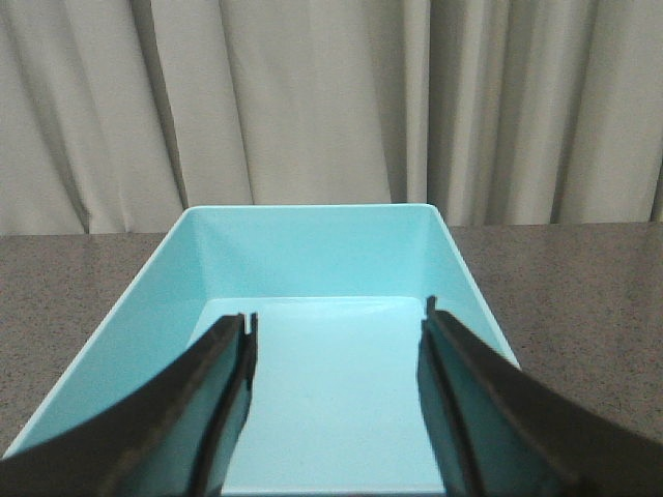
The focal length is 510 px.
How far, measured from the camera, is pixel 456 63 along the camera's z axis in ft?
2.100

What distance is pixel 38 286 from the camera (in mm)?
564

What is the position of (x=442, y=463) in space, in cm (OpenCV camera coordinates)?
(2.2, 4.7, 10.0)

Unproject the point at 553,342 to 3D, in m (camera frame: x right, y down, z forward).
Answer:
(0.197, 0.104, 0.456)

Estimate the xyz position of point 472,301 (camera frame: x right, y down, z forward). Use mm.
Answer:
(91, 49, 330)

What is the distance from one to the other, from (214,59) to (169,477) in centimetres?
58.0

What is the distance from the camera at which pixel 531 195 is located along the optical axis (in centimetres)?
69.2

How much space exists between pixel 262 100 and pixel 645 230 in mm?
524

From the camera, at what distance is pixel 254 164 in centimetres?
67.0

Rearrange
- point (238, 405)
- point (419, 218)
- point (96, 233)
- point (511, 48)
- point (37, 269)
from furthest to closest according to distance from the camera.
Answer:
point (96, 233) → point (511, 48) → point (37, 269) → point (419, 218) → point (238, 405)

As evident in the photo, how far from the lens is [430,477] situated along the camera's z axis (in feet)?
1.067

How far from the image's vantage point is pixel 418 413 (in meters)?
0.375

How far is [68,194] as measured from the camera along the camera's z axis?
67.9 centimetres

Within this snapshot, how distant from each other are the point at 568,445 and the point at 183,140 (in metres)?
0.617

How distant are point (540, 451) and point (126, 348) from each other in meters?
0.320

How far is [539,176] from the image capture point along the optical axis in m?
0.680

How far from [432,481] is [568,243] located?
417mm

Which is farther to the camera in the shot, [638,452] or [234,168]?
[234,168]

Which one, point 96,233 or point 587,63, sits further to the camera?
point 96,233

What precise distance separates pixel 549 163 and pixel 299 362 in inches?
17.48

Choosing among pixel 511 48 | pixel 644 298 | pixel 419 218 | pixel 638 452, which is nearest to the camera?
pixel 638 452

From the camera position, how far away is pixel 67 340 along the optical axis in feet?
1.547
